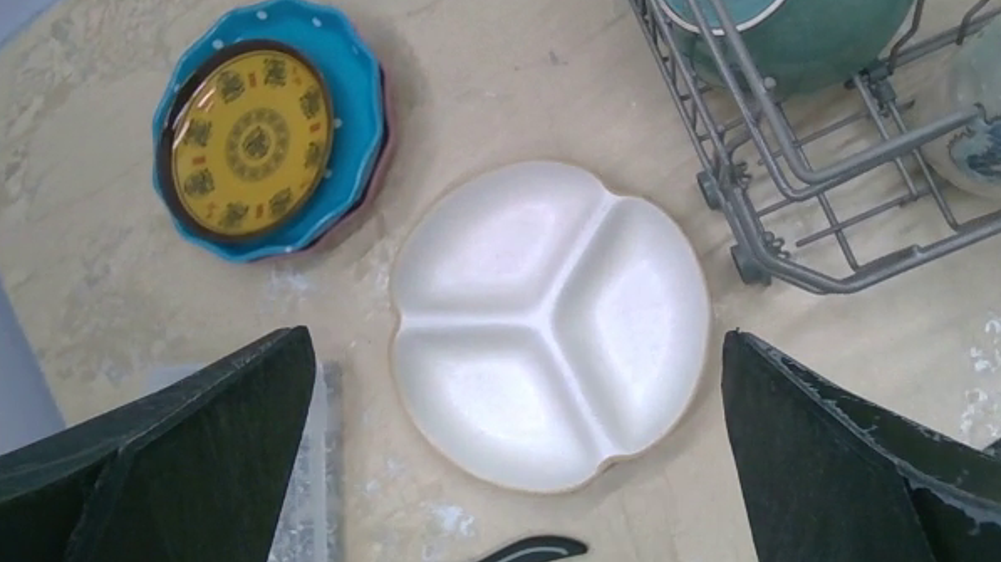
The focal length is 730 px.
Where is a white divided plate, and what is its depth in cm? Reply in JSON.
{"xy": [549, 321], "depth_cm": 46.3}
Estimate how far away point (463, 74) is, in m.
0.539
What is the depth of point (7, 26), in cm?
64.1
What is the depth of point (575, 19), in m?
0.527
